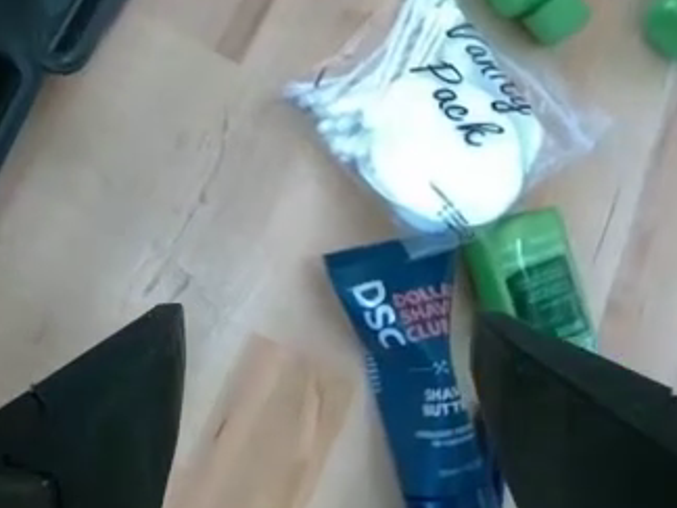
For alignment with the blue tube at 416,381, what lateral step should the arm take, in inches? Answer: right 1.4 in
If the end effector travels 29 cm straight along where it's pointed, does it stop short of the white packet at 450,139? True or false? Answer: false
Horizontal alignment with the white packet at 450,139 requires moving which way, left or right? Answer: right
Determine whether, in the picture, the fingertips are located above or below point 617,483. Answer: above
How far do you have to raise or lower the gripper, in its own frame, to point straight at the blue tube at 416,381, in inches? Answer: down 2.6 in
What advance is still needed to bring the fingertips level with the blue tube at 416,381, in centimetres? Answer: 8.6 cm
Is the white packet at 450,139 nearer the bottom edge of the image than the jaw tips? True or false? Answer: false
